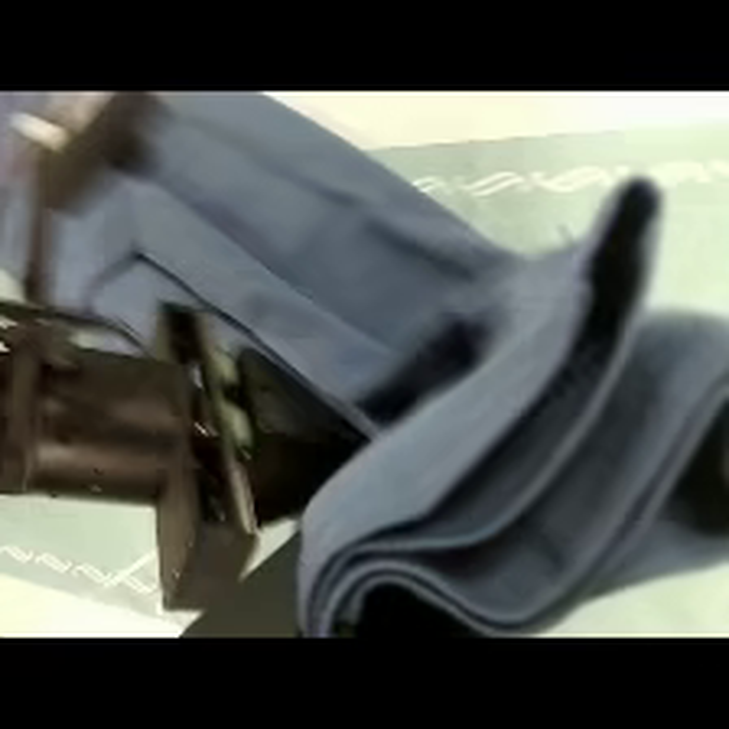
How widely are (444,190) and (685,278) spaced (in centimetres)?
11.0

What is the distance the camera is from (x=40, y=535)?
49.8 centimetres

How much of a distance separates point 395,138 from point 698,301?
0.152 m

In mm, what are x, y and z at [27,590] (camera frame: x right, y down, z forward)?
(-199, 128, 515)

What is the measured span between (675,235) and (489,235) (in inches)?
2.97

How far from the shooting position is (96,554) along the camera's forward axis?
0.478m

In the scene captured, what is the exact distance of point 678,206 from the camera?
0.301 meters

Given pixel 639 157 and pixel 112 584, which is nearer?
pixel 639 157

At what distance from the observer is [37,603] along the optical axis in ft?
1.680

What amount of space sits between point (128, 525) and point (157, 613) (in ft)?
0.189

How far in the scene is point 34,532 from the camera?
0.500 meters

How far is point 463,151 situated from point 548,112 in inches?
1.52

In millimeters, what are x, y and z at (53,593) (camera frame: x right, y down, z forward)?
(-177, 128, 504)

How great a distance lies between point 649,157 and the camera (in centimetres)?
30.4

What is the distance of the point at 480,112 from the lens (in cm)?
33.2

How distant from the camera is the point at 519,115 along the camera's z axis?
324mm

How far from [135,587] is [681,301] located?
0.347 meters

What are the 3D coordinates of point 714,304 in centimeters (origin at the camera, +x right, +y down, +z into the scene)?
(15.8, -4.0, 29.8)

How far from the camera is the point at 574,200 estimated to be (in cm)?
31.8

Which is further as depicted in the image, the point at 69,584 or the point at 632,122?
the point at 69,584
